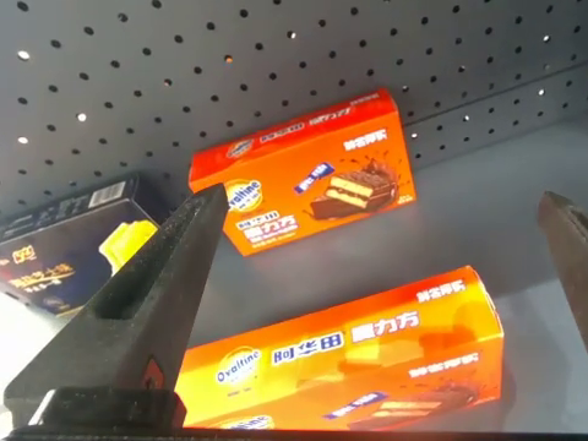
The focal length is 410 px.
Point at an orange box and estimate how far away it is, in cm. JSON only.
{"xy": [314, 173], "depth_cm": 33.6}
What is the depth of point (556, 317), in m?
0.277
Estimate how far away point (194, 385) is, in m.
0.194
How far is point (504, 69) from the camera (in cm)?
34.5
